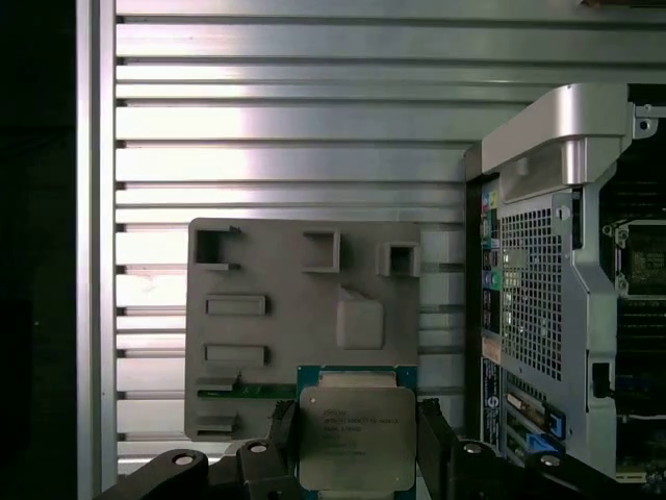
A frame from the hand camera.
Q1. Which object has the greater depth, the surface at (x=49, y=49) or the cpu near (x=356, y=438)? Reply in plain English.
A1. The surface at (x=49, y=49) is more distant.

Q2. Depth reading at the surface at (x=59, y=147)? Use centimetres. No need to be exact. Reply in plain English.
A2. The camera is 118 cm from the surface at (x=59, y=147).

Q3. Give the depth of the surface at (x=368, y=245) relative to the camera. Use centimetres. No need to be exact. Reply in plain English.
A3. Maybe 39 cm.

Q4. Where along the depth axis is the surface at (x=283, y=199), counting from the camera? Use centimetres. No need to be exact. Reply in plain English.
A4. Estimated at 39 cm.

Q5. Need depth of the surface at (x=365, y=40) from the camera. Use centimetres. No need to be exact. Reply in plain English.
A5. 39 cm.

